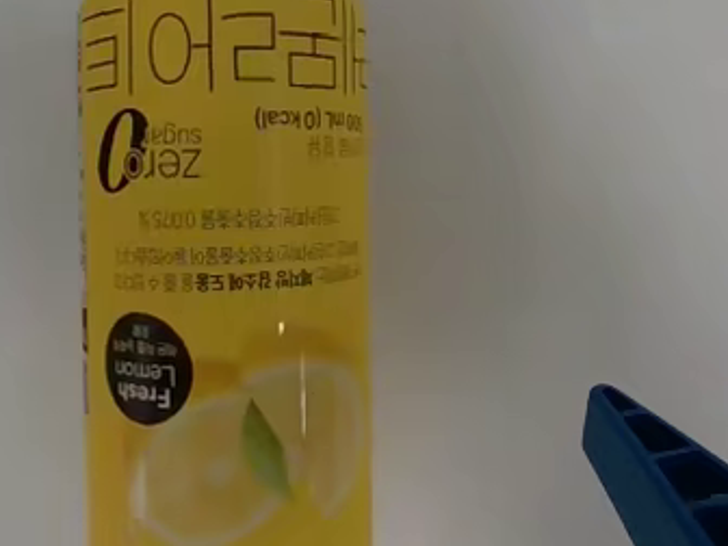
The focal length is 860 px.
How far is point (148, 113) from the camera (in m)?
0.163
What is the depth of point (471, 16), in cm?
21.6
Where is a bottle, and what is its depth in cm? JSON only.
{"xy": [222, 391], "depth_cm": 16.1}
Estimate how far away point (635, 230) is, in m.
0.212
